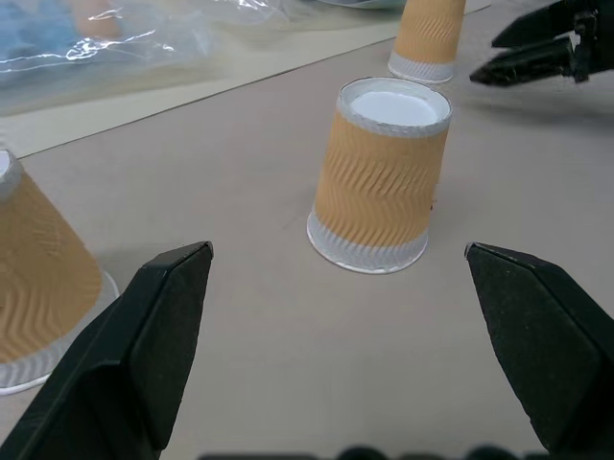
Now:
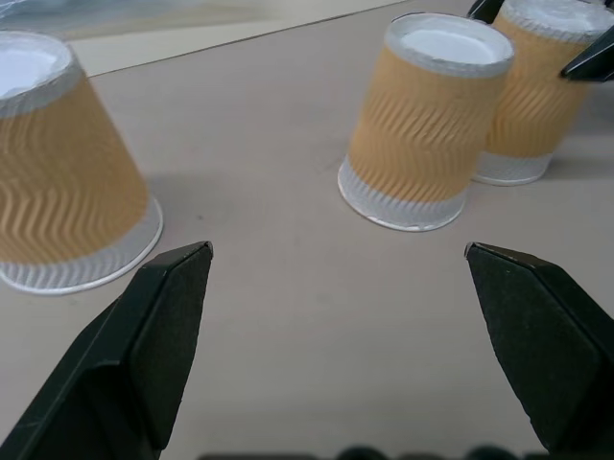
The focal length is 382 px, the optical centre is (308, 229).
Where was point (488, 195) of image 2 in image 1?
[445, 235]
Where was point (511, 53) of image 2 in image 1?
[449, 112]
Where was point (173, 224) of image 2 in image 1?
hidden
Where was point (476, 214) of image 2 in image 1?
[435, 256]
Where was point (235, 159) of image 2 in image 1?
[193, 223]
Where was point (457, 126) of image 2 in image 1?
[404, 180]
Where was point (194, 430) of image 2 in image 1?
out of view
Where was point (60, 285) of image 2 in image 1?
[9, 384]
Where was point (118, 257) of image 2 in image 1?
hidden
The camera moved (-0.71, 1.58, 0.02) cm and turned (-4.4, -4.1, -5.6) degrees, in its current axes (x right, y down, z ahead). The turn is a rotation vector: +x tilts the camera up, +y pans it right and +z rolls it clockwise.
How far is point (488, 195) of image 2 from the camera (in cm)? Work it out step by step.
Match in image 1: (445, 235)
Lens distortion: small
Corrected for the turn = (445, 235) rotated by (4.4, 4.1, 5.6) degrees = (477, 221)
Disparity in y = 221 - 195 = 26 px
Pixels from centre = 221 - 229 = -8 px
Depth = (focal length · move down - pixels from centre · move ahead) / disparity = (382 · 1.58 - (-8) · 0.02) / 26 = (603.56 - (-0.16)) / 26 = 603.72 / 26 = 23.2 cm
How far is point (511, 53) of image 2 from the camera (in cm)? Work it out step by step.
Match in image 1: (449, 112)
Lens distortion: small
Corrected for the turn = (449, 112) rotated by (4.4, 4.1, 5.6) degrees = (498, 92)
Disparity in y = 92 - 53 = 39 px
Pixels from centre = 92 - 229 = -137 px
Depth = (focal length · move down - pixels from centre · move ahead) / disparity = (382 · 1.58 - (-137) · 0.02) / 39 = (603.56 - (-2.74)) / 39 = 606.3 / 39 = 15.5 cm
